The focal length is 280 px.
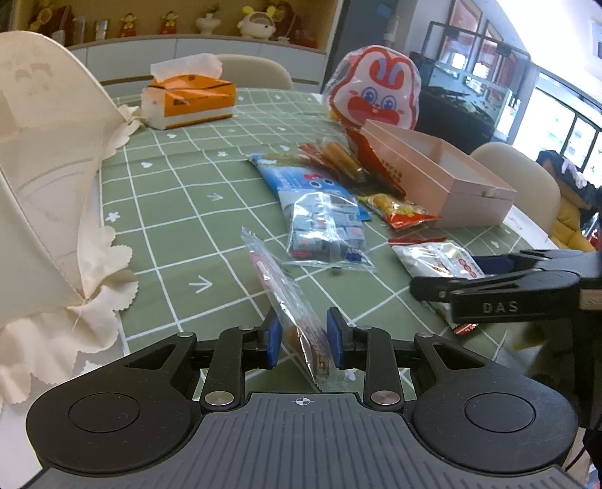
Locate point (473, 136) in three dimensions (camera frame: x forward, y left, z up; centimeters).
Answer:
(172.7, -130.8, 84.9)

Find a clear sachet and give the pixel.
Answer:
(286, 301)

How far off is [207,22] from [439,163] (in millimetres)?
1381

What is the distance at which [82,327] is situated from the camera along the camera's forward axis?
0.393ft

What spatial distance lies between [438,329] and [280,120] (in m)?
0.48

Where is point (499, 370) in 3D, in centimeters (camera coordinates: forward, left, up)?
(6.1, -5.7, -3.5)

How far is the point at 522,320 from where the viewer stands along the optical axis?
0.12 metres

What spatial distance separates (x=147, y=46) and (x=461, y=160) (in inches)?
49.70

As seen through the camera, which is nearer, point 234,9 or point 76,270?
point 76,270

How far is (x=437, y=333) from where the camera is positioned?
186mm

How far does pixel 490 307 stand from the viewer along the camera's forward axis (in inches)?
5.17

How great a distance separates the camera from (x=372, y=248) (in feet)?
0.81

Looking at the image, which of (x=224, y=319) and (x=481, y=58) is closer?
(x=224, y=319)

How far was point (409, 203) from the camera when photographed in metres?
0.31

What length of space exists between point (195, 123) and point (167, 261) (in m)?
0.33

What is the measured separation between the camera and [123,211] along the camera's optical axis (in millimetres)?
212

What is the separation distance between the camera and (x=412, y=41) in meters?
1.86

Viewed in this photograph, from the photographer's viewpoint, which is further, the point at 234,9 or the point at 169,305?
the point at 234,9
